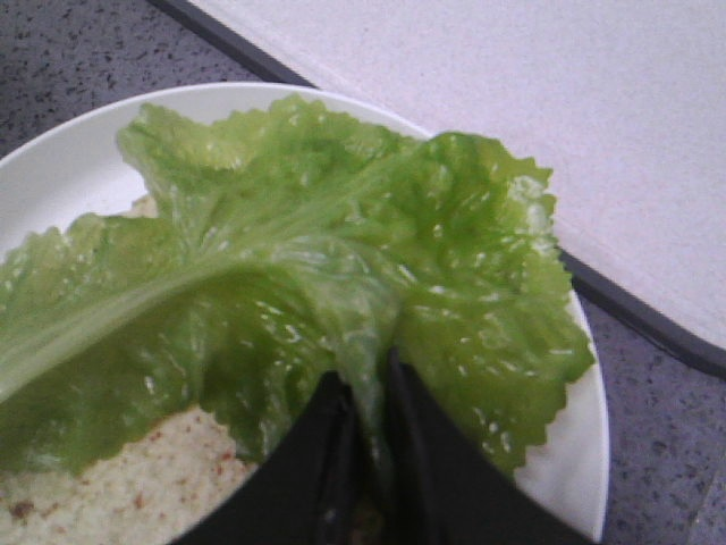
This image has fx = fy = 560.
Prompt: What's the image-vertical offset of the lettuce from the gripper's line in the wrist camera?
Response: 3cm up

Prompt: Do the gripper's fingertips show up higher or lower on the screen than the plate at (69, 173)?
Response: Lower

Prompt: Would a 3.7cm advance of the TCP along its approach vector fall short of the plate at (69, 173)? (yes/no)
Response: Yes

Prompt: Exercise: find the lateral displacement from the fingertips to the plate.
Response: 9cm left

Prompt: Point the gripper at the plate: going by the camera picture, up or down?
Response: Up

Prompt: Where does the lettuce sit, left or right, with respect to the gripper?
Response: Left

